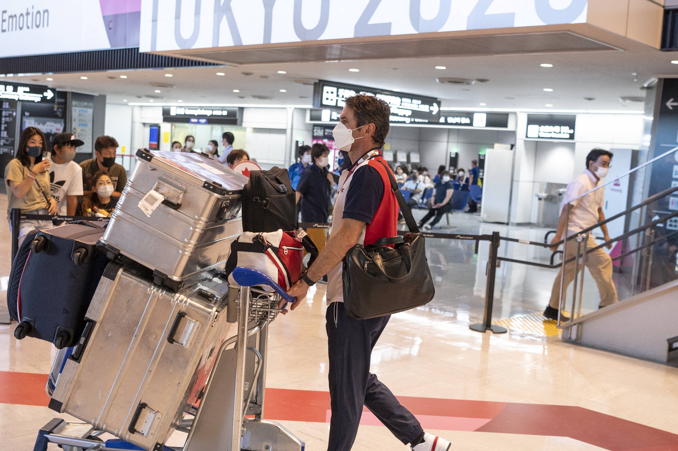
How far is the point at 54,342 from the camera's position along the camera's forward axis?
259 centimetres

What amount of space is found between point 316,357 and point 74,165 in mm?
2656

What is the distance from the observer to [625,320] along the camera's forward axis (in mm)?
5735

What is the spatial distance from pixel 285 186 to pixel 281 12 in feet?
18.6

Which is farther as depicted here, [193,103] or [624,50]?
[193,103]

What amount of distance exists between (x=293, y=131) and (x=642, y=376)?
18.2 metres

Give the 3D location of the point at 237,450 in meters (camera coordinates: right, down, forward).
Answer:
(-0.39, 0.86, 2.64)

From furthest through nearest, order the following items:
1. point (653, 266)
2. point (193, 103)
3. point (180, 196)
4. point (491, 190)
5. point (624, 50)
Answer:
point (193, 103), point (491, 190), point (624, 50), point (653, 266), point (180, 196)

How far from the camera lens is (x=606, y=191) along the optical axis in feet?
35.3

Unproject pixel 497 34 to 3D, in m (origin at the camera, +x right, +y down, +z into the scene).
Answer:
(1.47, -1.77, 6.22)

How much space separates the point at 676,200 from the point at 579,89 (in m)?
6.08

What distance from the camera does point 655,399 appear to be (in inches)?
180

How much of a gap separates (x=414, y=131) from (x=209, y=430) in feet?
74.7

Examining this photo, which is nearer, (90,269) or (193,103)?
(90,269)

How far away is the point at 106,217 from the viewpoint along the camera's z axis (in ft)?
14.5

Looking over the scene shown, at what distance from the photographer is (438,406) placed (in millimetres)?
4174

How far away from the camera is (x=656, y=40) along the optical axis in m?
6.53

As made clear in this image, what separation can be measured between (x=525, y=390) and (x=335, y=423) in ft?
7.33

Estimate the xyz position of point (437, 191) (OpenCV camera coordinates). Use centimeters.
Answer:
(211, -73, 1453)

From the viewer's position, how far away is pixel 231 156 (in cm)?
741

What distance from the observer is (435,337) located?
5.81 m

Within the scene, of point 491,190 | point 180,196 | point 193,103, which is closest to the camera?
point 180,196

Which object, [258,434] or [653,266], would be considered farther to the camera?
[653,266]
